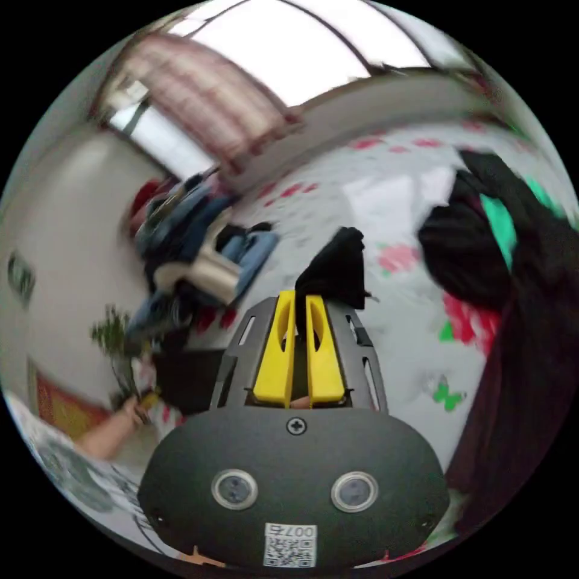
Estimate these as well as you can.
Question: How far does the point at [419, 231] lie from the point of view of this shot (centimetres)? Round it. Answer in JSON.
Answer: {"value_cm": 28}

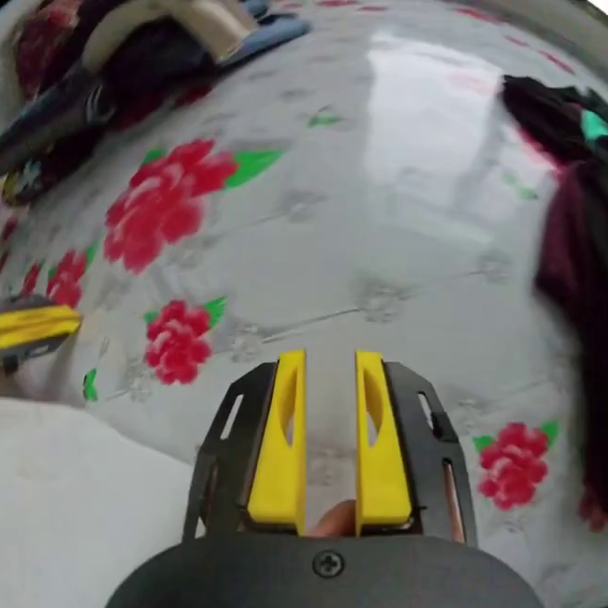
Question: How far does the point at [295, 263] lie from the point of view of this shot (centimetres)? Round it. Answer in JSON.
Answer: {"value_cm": 26}

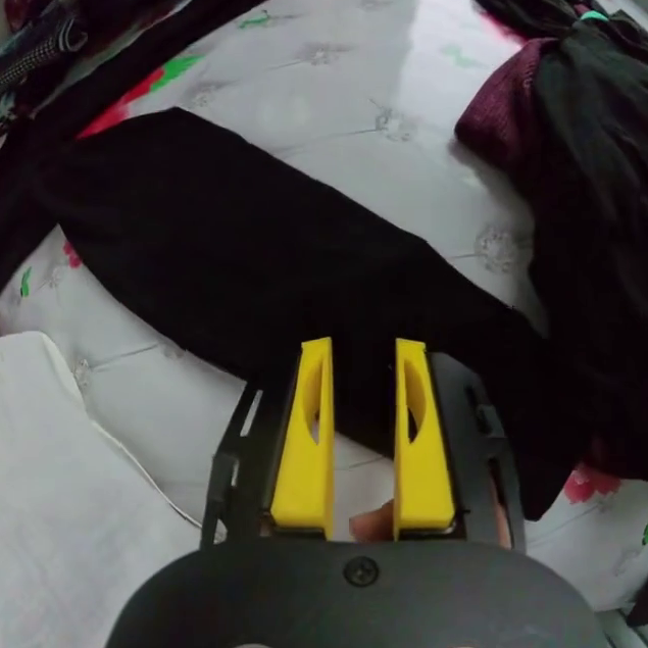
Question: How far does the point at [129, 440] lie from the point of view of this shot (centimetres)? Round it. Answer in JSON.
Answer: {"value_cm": 22}

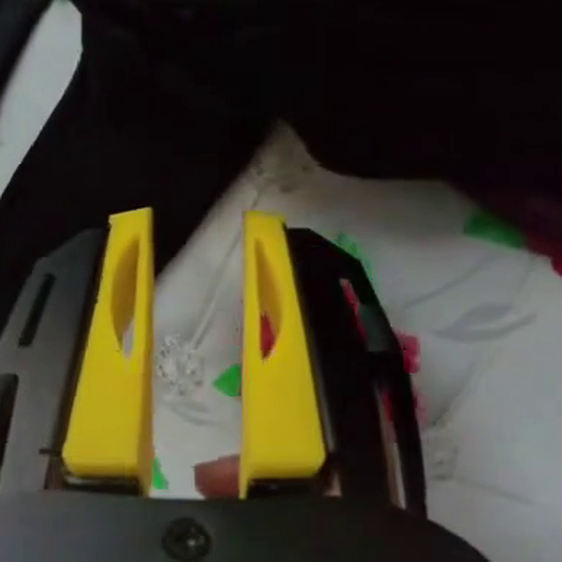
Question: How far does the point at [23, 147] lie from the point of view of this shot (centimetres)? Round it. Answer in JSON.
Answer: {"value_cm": 26}

